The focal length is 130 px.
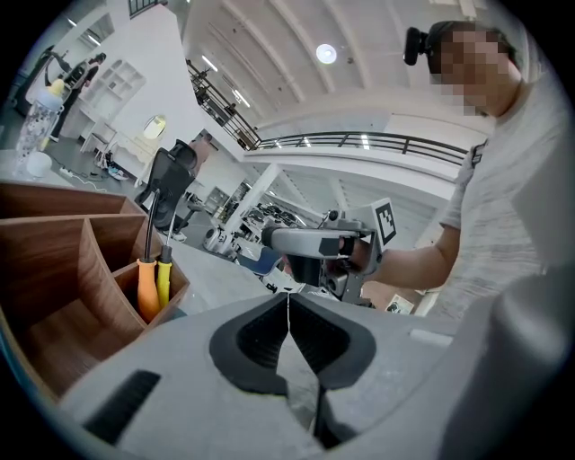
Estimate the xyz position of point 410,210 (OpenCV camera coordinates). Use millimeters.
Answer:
(2283, -295, 2008)

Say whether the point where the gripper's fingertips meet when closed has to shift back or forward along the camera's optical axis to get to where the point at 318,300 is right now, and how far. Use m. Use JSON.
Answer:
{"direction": "back", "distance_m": 0.022}

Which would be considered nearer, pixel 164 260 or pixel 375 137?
pixel 164 260

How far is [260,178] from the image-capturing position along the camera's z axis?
10.789 ft

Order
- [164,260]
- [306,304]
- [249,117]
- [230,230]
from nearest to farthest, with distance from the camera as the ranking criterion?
[306,304] < [164,260] < [230,230] < [249,117]

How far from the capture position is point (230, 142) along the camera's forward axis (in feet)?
13.639

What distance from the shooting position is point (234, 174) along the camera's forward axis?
16.438 feet

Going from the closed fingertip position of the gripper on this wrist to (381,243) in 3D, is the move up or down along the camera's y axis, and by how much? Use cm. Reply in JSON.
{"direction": "up", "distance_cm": 3.2}

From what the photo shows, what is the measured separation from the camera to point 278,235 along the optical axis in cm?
13.6

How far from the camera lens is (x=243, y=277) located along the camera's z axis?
0.614m

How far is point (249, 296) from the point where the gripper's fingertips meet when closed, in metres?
0.466

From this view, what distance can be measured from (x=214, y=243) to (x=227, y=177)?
11.814ft

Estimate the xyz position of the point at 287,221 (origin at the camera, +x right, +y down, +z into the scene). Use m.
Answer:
(0.018, -0.095, 2.515)

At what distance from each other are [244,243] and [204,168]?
362.0 centimetres

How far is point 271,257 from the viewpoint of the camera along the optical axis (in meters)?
2.039

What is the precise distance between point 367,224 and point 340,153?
96.43 inches

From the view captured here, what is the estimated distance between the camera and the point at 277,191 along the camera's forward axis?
496.2cm

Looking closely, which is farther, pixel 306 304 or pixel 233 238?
pixel 233 238

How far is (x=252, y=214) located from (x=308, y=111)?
12.492ft

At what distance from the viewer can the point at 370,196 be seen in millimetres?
2515

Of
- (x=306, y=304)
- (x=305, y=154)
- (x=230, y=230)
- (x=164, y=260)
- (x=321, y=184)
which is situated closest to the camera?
(x=306, y=304)

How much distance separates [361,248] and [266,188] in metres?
3.375

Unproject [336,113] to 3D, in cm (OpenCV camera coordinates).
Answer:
(142.4, -325.7, 312.3)

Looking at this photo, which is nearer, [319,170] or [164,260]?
[164,260]

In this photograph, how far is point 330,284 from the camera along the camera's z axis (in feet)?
0.609

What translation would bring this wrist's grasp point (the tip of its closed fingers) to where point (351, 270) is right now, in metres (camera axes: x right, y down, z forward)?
(0.079, 0.006, 0.059)

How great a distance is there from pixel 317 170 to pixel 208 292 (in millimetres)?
2621
